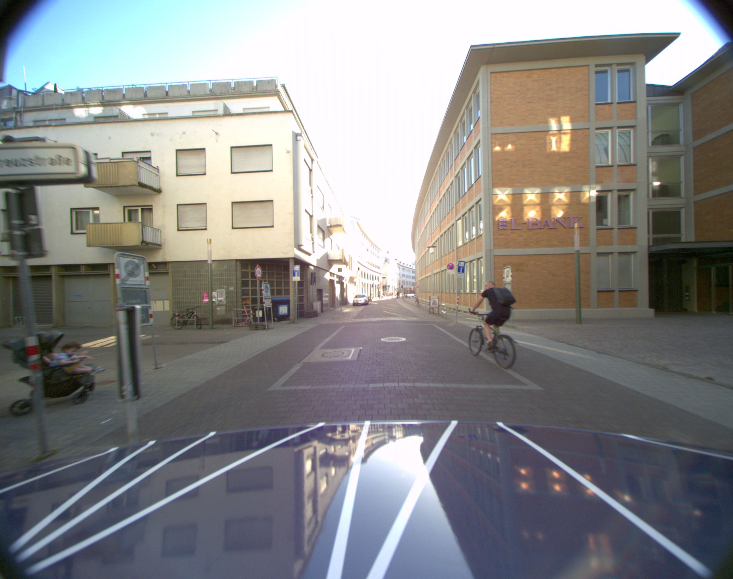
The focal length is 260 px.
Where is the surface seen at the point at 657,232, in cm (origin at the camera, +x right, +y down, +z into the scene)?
(1944, -399, 1726)

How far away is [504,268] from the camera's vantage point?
44.4 feet

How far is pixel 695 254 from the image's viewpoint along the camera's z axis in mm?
13768

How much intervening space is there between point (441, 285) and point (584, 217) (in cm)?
1179

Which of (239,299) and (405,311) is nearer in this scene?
(239,299)

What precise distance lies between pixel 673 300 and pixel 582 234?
9.66 m

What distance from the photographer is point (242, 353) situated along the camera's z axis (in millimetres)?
7767

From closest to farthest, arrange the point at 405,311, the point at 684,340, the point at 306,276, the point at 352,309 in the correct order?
the point at 684,340, the point at 306,276, the point at 405,311, the point at 352,309

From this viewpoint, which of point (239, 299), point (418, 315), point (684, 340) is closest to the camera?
point (684, 340)

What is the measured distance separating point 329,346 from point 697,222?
22525 millimetres

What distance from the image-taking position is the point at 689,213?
15556mm

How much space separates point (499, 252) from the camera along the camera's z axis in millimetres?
13493

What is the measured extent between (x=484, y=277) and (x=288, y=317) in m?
11.3

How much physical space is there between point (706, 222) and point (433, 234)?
58.8ft

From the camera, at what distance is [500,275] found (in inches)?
533

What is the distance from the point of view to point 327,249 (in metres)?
22.4

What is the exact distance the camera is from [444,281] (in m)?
23.6

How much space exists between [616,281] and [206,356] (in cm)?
1859

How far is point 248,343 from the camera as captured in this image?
9340mm

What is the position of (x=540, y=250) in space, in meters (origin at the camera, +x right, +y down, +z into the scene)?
(8.98, -2.16, 13.38)

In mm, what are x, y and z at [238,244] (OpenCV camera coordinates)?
(-7171, -2636, 14234)

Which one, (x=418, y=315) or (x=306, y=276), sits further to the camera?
(x=418, y=315)
